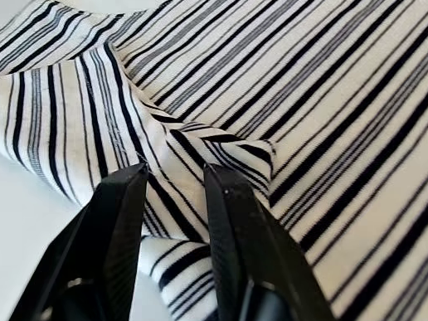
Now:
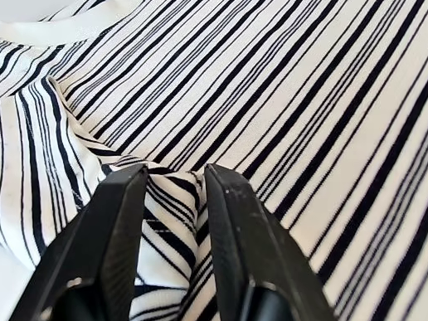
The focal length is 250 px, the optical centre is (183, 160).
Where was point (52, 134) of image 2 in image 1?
[114, 98]
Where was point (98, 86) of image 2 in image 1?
[158, 56]
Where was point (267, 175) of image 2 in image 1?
[336, 155]
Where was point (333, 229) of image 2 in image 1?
[409, 213]
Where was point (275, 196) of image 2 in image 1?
[345, 176]
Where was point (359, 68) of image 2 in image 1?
out of view
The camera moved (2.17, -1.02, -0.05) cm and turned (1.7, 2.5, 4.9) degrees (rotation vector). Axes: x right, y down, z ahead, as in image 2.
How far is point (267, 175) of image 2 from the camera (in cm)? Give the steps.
In image 1: (336, 155)
Lens distortion: small
Without the rotation = (336, 155) rotated by (-1.7, -2.5, -4.9) degrees = (321, 150)
Parallax in x = 321 - 267 = 54 px
Pixels from centre = 321 - 183 = 138 px
Depth = (focal length * move right - pixels from centre * move ahead) / parallax = (250 * 2.17 - 138 * (-0.05)) / 54 = (542.5 - (-6.9)) / 54 = 549.4 / 54 = 10.2 cm
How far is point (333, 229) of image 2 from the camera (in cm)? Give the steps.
In image 1: (409, 213)
Lens distortion: small
Without the rotation = (409, 213) rotated by (-1.7, -2.5, -4.9) degrees = (395, 200)
Parallax in x = 395 - 333 = 62 px
Pixels from centre = 395 - 183 = 212 px
Depth = (focal length * move right - pixels from centre * move ahead) / parallax = (250 * 2.17 - 212 * (-0.05)) / 62 = (542.5 - (-10.6)) / 62 = 553.1 / 62 = 8.9 cm
